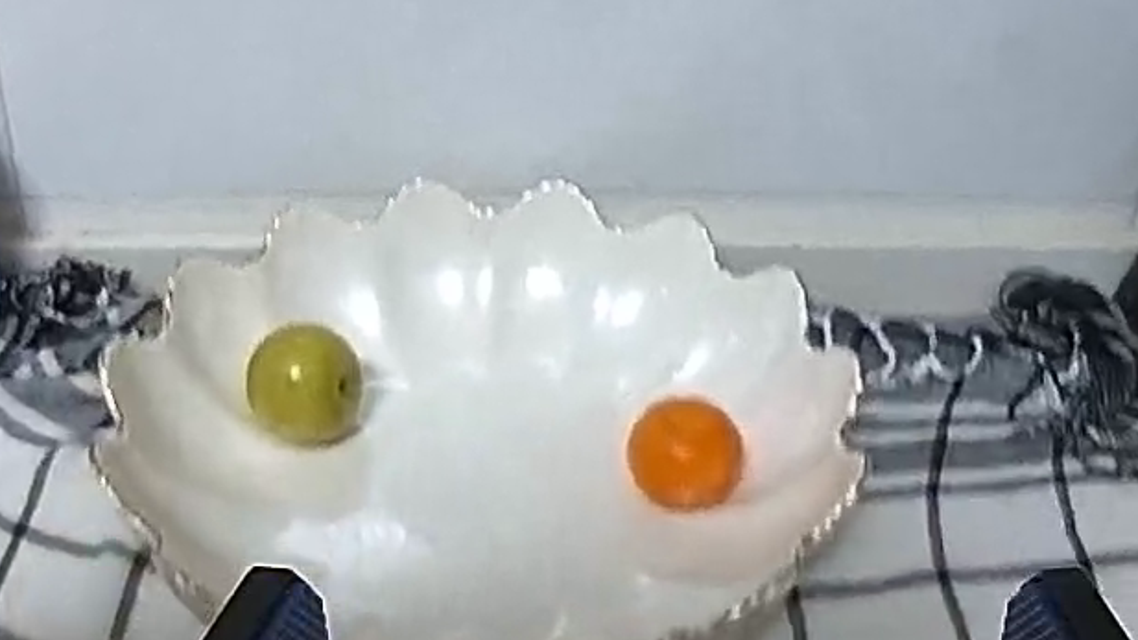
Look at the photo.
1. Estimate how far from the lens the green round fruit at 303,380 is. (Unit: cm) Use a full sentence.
In this image, the depth of the green round fruit at 303,380 is roughly 44 cm.
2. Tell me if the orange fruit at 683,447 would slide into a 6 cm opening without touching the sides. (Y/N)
Y.
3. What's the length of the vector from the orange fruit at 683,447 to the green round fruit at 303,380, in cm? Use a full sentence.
As the crow flies, the orange fruit at 683,447 to the green round fruit at 303,380 is 15 cm.
